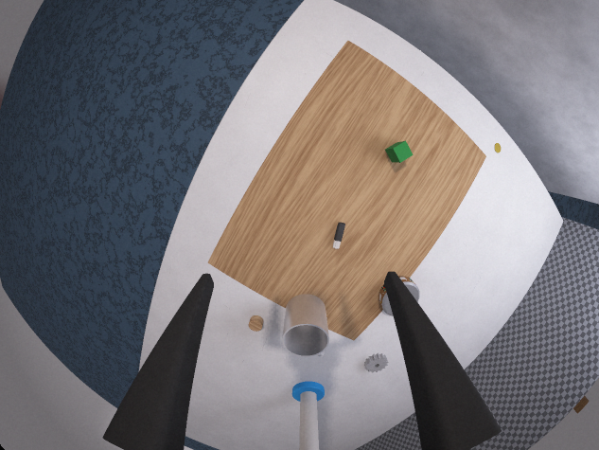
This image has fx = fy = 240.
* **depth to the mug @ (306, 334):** 454 millimeters
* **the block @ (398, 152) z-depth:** 350 millimeters
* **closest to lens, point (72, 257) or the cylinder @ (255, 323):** the cylinder @ (255, 323)
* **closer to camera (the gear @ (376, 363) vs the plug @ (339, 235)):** the plug
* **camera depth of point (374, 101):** 367 millimeters
